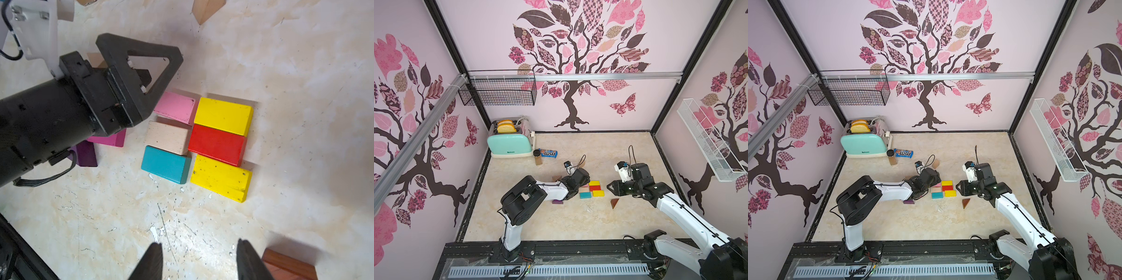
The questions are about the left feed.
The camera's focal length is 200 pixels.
gripper to the brown triangle seen at x=290, y=270: go left or go right?
a: right
b: left
a: right
Given the gripper's current pointing direction, how far ahead of the fingertips is the brown triangle seen at x=290, y=270?
a: 39 mm
b: 20 mm
c: 10 mm
a: 39 mm
Work out whether, in its camera frame, the gripper shifts up or down to point straight at the brown triangle seen at x=290, y=270.
a: up
b: down
b: down
